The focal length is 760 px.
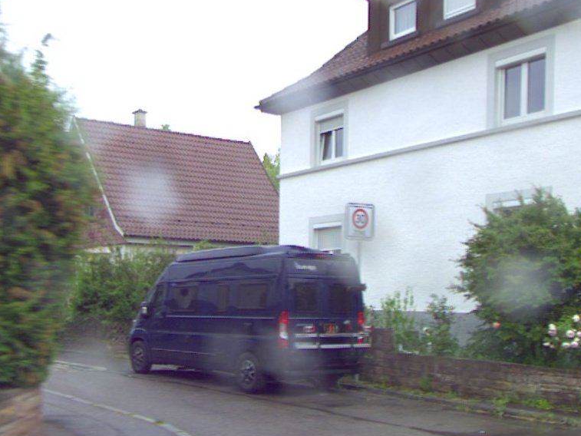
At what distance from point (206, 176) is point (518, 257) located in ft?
72.4

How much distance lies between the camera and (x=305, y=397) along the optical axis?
12647 millimetres

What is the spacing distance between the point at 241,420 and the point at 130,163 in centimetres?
2340

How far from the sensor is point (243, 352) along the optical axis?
44.6 feet

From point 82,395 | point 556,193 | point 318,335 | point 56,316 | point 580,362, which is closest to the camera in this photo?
point 56,316

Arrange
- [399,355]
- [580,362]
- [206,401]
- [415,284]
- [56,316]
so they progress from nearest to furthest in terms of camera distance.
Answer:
[56,316], [206,401], [580,362], [399,355], [415,284]

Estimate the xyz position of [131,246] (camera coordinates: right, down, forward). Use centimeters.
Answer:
(-621, 102, 2904)

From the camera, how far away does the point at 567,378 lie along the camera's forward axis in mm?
12275

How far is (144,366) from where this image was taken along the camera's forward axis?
16.7m

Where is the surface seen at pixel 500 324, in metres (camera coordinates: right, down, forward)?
(3.56, 1.81, 13.65)

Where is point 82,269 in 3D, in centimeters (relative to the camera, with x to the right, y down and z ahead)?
(-202, 47, 714)

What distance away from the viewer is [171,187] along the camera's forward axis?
32.3 metres

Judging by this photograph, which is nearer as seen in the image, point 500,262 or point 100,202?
point 100,202

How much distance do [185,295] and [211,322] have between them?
129cm

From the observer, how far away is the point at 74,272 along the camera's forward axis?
7.29m

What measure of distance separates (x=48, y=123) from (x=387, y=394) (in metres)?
8.42

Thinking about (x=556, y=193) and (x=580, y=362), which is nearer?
(x=580, y=362)

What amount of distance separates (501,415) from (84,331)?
15433mm

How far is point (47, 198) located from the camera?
688 cm

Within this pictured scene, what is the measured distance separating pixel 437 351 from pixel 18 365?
350 inches

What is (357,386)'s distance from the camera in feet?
47.7

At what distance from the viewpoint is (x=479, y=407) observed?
12.4m
